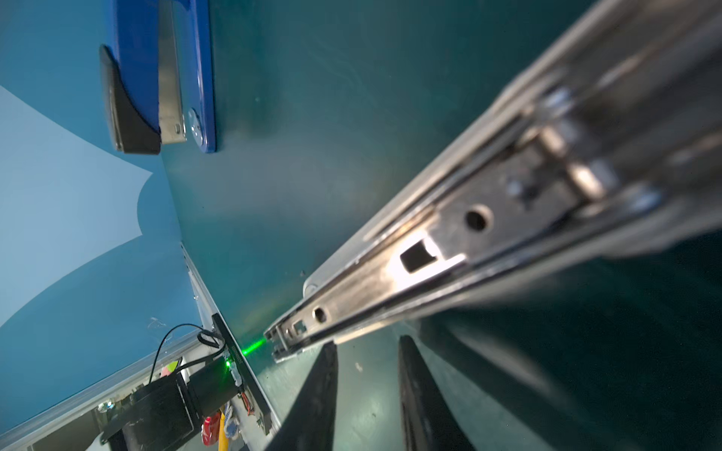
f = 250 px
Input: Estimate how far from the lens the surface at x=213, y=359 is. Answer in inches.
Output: Roughly 17.0 in.
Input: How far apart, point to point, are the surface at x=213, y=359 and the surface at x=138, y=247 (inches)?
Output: Roughly 11.6 in.
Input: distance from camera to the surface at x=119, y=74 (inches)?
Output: Roughly 6.0 in.
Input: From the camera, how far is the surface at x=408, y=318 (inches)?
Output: Roughly 4.0 in.
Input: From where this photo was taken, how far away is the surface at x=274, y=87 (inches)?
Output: Roughly 5.0 in.
